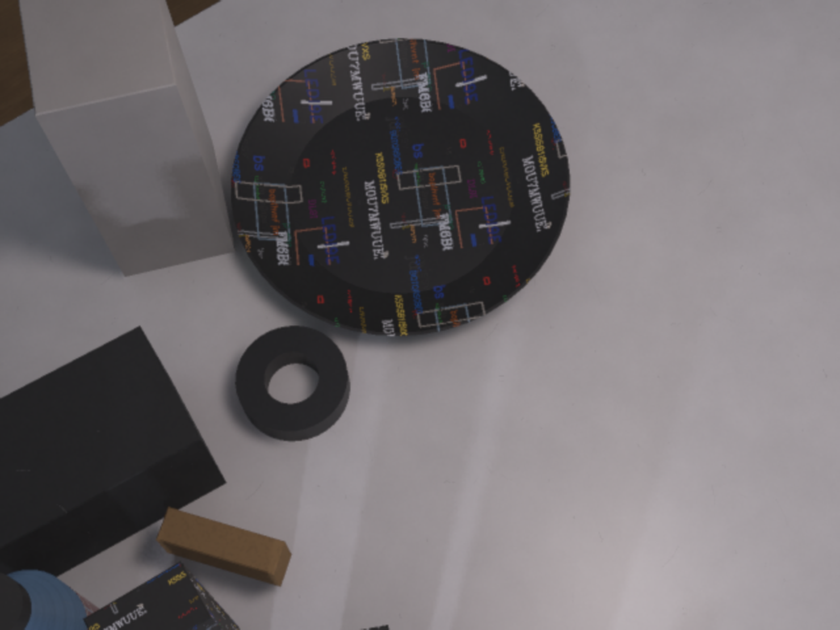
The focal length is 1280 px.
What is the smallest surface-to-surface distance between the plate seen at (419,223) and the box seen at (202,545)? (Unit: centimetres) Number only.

13

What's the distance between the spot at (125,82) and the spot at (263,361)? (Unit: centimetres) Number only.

19

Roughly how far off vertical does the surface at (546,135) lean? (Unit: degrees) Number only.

61

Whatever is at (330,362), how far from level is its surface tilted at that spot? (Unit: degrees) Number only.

0

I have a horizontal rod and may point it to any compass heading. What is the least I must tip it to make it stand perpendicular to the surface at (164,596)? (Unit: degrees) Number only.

90

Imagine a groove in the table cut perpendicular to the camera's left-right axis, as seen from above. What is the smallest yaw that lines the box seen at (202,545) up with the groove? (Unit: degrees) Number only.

70

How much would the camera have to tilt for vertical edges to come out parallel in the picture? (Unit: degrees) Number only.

66

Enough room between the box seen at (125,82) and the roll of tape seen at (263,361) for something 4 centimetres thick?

yes

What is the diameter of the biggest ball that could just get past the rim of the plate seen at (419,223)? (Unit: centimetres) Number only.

21

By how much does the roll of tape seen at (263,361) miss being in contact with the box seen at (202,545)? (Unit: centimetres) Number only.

6

